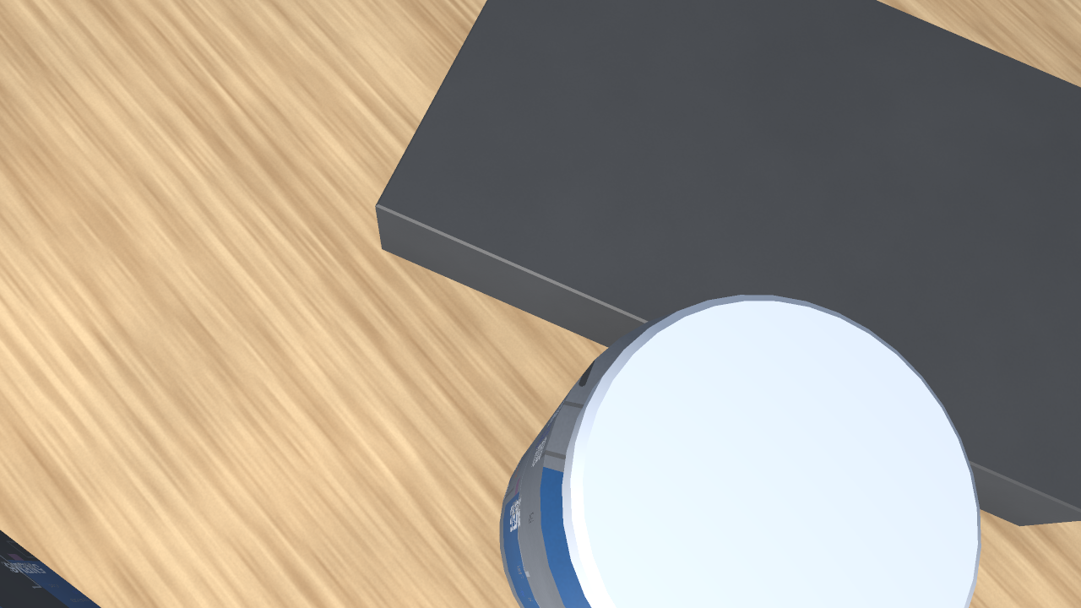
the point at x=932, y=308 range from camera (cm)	29
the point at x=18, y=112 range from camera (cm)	31
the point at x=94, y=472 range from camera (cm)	27
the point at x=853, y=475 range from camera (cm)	16
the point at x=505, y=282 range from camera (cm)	29
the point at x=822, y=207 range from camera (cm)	29
